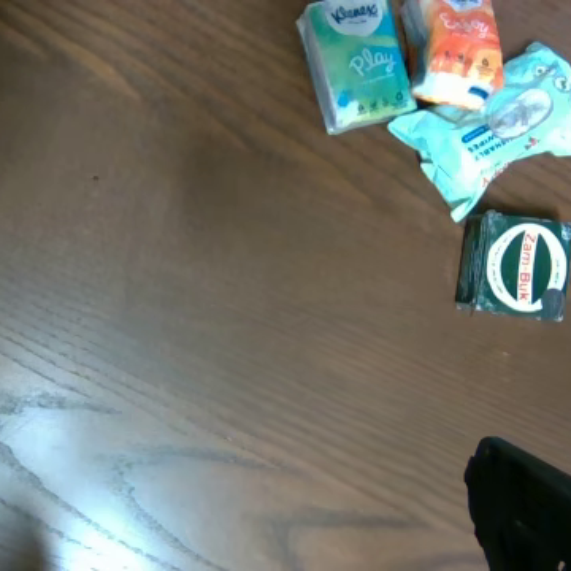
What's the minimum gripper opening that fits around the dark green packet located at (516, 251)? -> Best guess: 6.5 centimeters.
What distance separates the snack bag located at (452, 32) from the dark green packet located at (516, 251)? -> I'd say 13.7 centimeters.
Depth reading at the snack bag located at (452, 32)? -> Depth: 28.8 centimeters.
